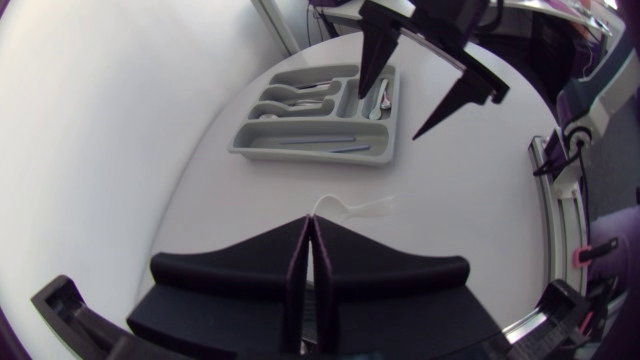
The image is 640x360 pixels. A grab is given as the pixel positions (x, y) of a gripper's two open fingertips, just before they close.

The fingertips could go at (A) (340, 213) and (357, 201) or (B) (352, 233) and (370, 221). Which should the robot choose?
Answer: A

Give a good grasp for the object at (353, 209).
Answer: [[346, 226], [352, 198]]

